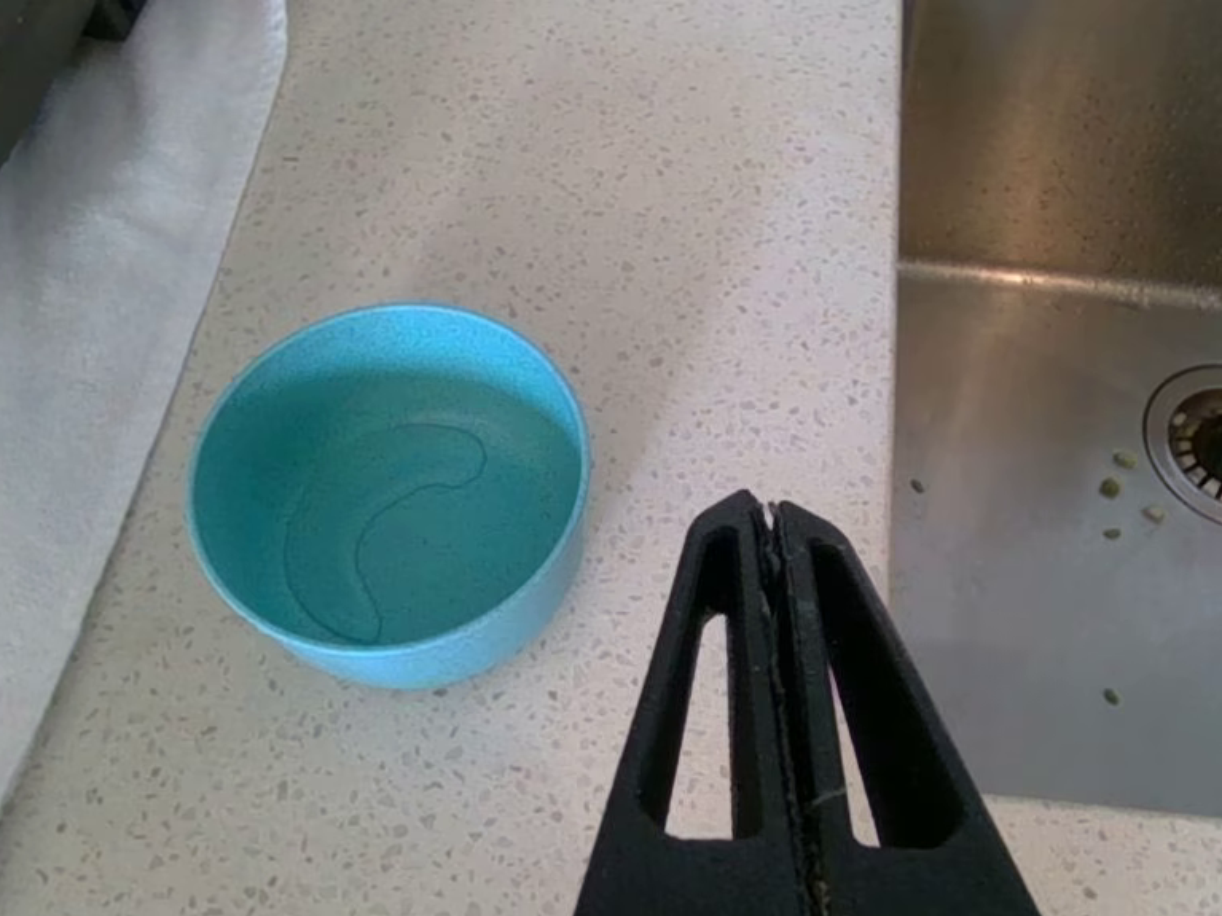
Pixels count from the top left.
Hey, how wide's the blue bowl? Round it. Close to 0.11 metres.
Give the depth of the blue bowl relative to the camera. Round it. I'd estimate 0.34 metres.
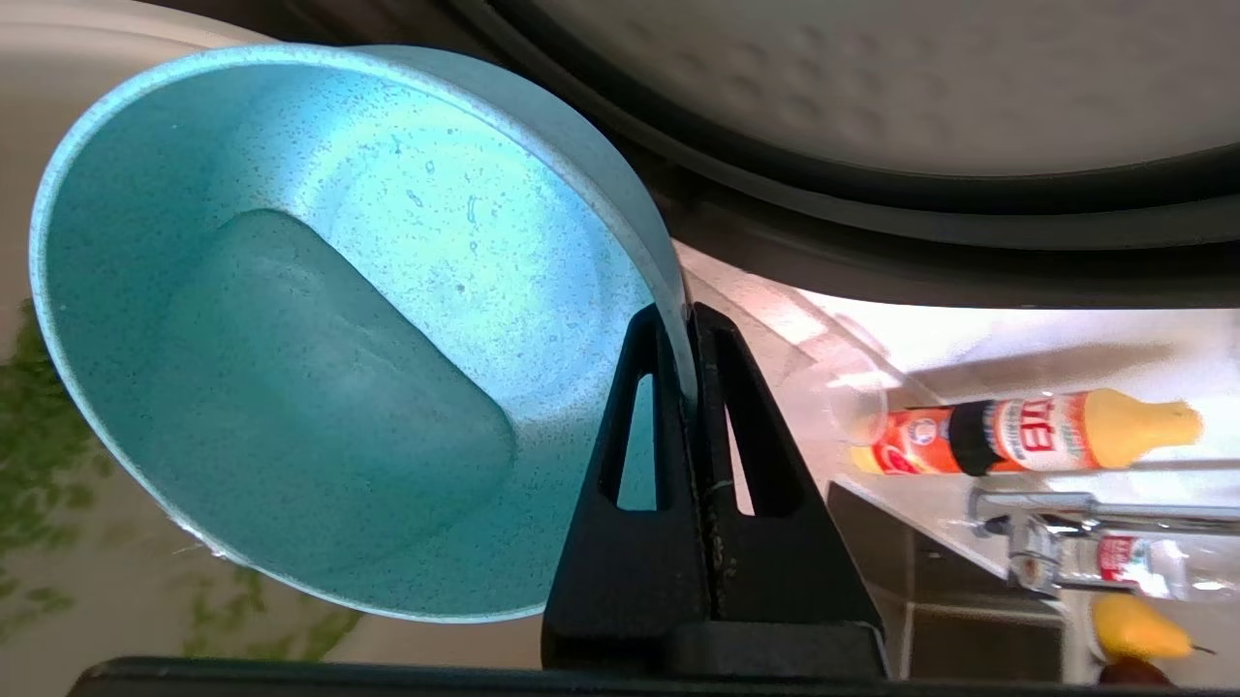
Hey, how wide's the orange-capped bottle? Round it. Close to 0.05 metres.
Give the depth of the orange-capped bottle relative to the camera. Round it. I'd estimate 0.44 metres.
